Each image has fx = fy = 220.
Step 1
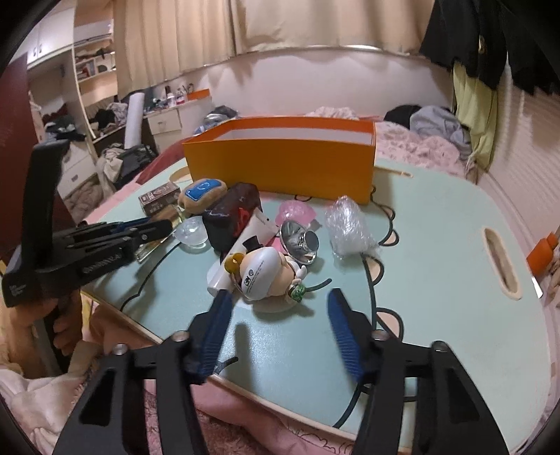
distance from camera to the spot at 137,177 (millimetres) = 1010
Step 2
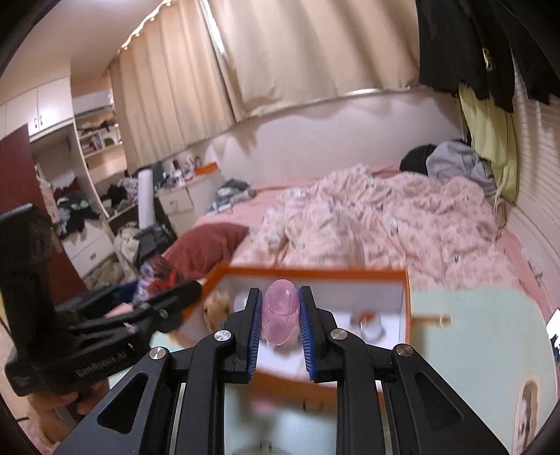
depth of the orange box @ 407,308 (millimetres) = 154
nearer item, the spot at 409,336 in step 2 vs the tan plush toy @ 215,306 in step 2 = spot at 409,336 in step 2
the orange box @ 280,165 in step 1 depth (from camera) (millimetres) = 220
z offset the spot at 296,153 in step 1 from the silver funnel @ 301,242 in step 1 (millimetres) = 51
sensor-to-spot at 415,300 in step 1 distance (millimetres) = 126
